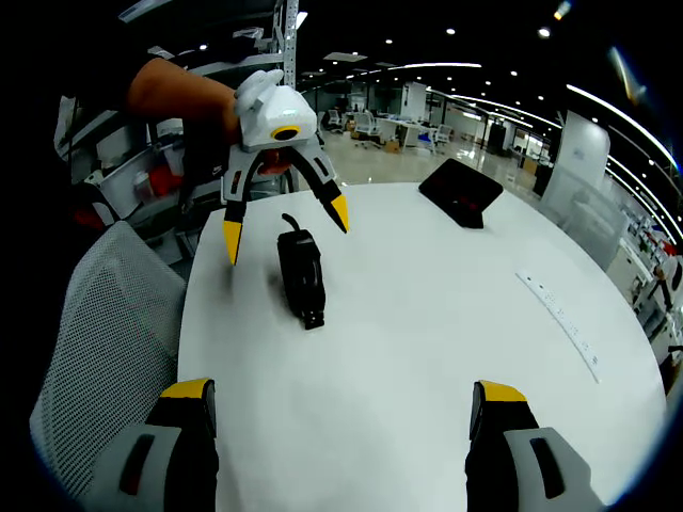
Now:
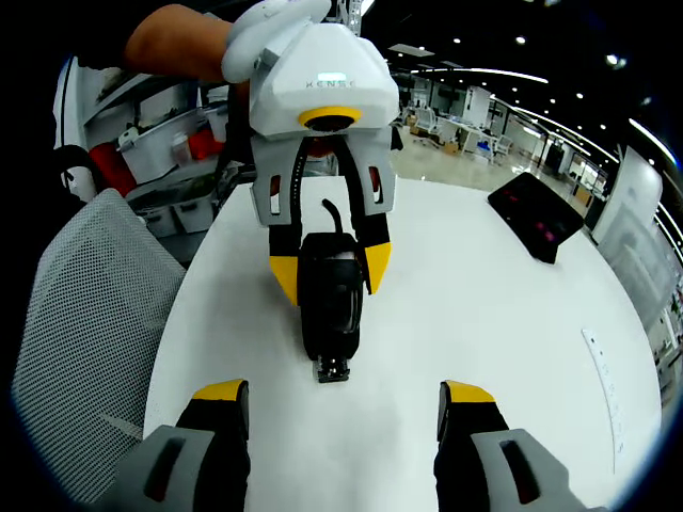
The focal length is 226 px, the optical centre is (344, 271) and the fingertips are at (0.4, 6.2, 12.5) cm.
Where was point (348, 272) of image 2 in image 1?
[309, 249]
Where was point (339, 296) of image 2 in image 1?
[306, 264]
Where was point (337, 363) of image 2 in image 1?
[315, 313]
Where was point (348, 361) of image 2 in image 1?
[322, 312]
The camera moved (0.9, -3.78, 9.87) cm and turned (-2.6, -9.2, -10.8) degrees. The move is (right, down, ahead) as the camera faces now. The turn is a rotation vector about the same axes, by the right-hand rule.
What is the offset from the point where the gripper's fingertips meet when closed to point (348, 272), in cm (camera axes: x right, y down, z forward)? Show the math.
Match in image 1: (309, 249)
Lens distortion: small
With the camera's turn undone = (309, 249) rotated by (2.6, 9.2, 10.8) degrees = (351, 236)
Shift in y = 236 - 272 = -36 px
Pixels from centre = 236 - 271 = -35 px
Depth = (focal length * move down - pixels from centre * move ahead) / shift = (226 * (-3.78) - (-35) * 9.87) / (-36) = (-854.28 - (-345.45)) / (-36) = -508.83 / (-36) = 14.1 cm
Right of the camera = (x - centre x) * depth / focal length = (348 - 344) * 14.1 / 226 = 0.2 cm
Down from the camera = (y - centre y) * depth / focal length = (272 - 271) * 14.1 / 226 = 0.1 cm
From the fingertips = (right, down, depth) - fingertips = (0.2, 0.1, 14.1) - (0.4, 6.2, 12.5) = (-0.2, -6.1, 1.6) cm
Between the fingers? no
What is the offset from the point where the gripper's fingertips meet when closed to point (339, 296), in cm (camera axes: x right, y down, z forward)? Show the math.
Match in image 1: (306, 264)
Lens distortion: small
With the camera's turn undone = (306, 264) rotated by (2.6, 9.2, 10.8) degrees = (345, 250)
Shift in y = 250 - 296 = -46 px
Pixels from centre = 250 - 271 = -21 px
Depth = (focal length * move down - pixels from centre * move ahead) / shift = (226 * (-3.78) - (-21) * 9.87) / (-46) = (-854.28 - (-207.27)) / (-46) = -647.01 / (-46) = 14.1 cm
Right of the camera = (x - centre x) * depth / focal length = (339 - 344) * 14.1 / 226 = -0.3 cm
Down from the camera = (y - centre y) * depth / focal length = (296 - 271) * 14.1 / 226 = 1.6 cm
From the fingertips = (right, down, depth) - fingertips = (-0.3, 1.6, 14.1) - (0.4, 6.2, 12.5) = (-0.7, -4.6, 1.6) cm
Between the fingers? no
